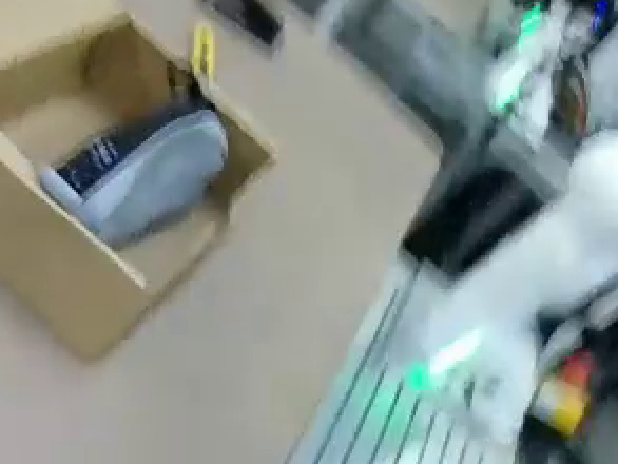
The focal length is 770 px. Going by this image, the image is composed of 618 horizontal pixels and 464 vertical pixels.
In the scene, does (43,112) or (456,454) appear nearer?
(43,112)

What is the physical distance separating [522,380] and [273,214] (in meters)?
0.442

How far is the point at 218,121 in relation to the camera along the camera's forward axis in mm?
635

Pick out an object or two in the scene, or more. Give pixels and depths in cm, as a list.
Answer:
- box (32, 245): 46.5 cm

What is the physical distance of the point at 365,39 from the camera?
9.401ft

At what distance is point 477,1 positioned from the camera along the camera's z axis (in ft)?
7.208

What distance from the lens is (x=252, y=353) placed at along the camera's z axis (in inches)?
23.56

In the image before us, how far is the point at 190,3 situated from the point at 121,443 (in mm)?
604

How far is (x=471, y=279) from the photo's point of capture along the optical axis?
37.87 inches

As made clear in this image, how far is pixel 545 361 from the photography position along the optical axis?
104.0cm

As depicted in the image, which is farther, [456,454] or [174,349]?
[456,454]

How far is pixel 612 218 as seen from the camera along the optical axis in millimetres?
841

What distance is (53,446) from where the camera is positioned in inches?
17.19

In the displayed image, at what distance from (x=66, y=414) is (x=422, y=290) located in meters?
0.685

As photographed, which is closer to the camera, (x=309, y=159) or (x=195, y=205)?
(x=195, y=205)

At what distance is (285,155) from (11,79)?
34.6 cm

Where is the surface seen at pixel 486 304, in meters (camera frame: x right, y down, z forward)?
(0.221, 0.087, 0.933)

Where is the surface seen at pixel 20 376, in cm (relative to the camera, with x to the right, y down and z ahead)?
(-18.2, 8.8, 45.2)
